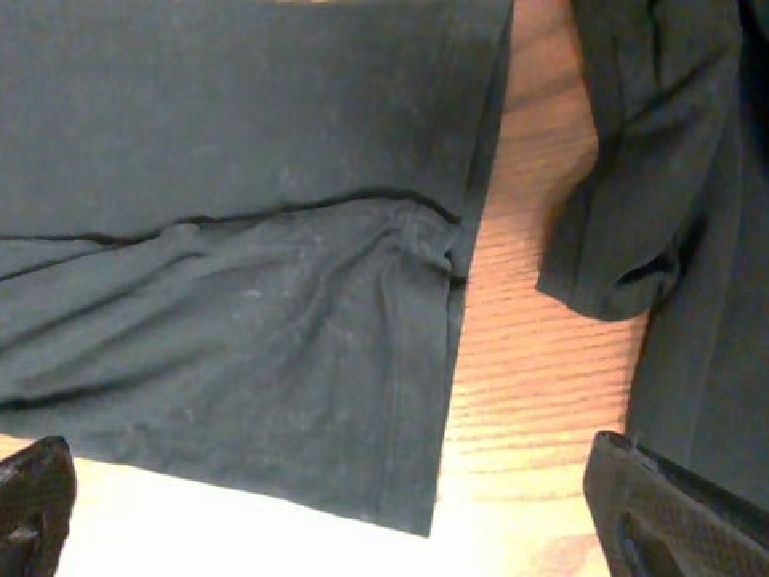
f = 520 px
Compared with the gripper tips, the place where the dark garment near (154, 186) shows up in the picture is higher.
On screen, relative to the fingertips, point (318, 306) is higher.
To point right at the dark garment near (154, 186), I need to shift 0.09 metres left and 0.01 metres up.
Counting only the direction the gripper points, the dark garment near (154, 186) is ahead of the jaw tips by 0.19 metres.
